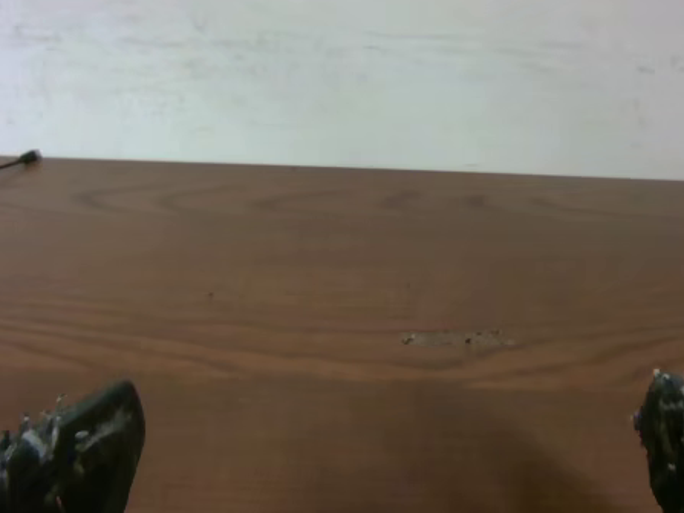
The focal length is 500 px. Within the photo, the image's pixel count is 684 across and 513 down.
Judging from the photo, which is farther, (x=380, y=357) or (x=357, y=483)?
(x=380, y=357)

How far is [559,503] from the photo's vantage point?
0.249 metres

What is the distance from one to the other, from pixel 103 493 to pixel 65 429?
0.67 inches

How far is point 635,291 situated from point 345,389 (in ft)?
0.860

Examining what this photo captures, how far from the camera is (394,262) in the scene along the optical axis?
0.440 metres

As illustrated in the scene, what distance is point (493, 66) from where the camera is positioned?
53.8 cm

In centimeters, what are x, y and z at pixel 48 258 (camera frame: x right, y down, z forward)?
(-25.8, 0.1, 45.6)

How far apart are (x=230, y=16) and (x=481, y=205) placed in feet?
1.117

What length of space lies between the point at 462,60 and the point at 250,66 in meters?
0.239

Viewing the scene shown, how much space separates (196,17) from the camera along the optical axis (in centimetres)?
54.6

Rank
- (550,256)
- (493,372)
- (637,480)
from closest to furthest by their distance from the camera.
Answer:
(637,480) → (493,372) → (550,256)

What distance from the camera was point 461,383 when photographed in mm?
320

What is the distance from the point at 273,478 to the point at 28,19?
57.3 centimetres

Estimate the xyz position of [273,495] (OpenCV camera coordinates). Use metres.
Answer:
(-0.035, 0.124, 0.261)

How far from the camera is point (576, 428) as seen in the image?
0.943 feet

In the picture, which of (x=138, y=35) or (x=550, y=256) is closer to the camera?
(x=550, y=256)

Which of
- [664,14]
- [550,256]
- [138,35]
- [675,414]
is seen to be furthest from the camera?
[138,35]

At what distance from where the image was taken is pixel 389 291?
0.405m

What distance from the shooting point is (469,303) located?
1.276 ft

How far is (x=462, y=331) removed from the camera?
0.363 m

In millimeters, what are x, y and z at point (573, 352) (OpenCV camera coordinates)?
(164, 68, 339)

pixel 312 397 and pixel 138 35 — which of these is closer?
pixel 312 397

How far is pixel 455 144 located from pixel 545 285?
24.5 centimetres
